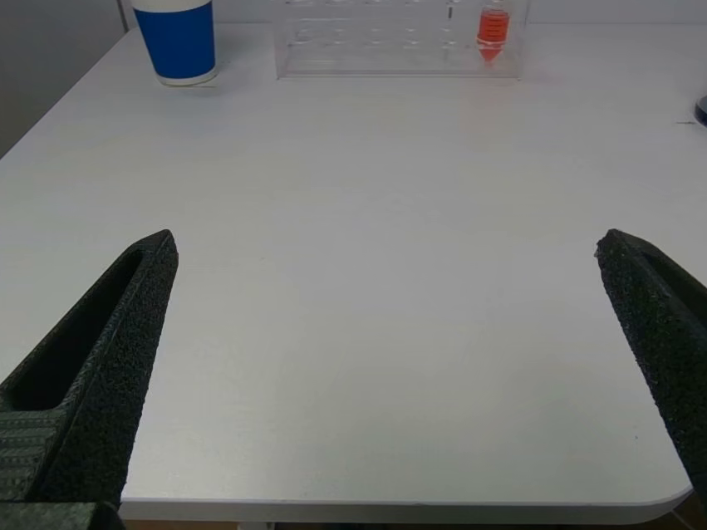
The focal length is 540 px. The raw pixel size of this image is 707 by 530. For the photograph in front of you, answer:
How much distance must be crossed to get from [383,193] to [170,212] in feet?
0.48

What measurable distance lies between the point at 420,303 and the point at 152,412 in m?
0.14

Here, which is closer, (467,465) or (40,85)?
(467,465)

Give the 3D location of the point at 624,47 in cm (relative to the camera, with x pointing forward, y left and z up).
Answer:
(58.9, -29.9, 24.0)

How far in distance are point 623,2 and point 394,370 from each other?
0.61m

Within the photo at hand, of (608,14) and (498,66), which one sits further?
(608,14)

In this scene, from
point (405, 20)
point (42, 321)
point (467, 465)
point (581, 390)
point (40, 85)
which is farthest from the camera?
point (40, 85)

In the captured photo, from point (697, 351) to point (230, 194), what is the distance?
32.6 centimetres

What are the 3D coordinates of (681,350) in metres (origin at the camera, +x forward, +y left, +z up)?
(0.091, -0.056, -0.014)

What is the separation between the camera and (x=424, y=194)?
0.37 metres

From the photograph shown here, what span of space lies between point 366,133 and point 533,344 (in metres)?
0.24

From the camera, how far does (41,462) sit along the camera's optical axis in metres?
0.07

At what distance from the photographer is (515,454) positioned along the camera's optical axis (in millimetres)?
225

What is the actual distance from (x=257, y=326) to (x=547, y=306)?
0.511 feet

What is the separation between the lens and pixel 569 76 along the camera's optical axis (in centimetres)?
52.8

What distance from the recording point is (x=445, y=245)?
331 mm

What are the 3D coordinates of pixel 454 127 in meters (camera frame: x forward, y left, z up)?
(0.447, -0.085, 0.115)

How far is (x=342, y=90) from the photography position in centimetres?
50.3

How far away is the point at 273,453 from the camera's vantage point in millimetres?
225

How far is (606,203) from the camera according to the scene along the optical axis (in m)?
0.36

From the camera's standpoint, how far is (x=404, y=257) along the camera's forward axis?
323mm

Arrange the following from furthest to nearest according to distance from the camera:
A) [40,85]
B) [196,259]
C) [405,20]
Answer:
1. [40,85]
2. [405,20]
3. [196,259]

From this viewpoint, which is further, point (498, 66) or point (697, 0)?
point (697, 0)
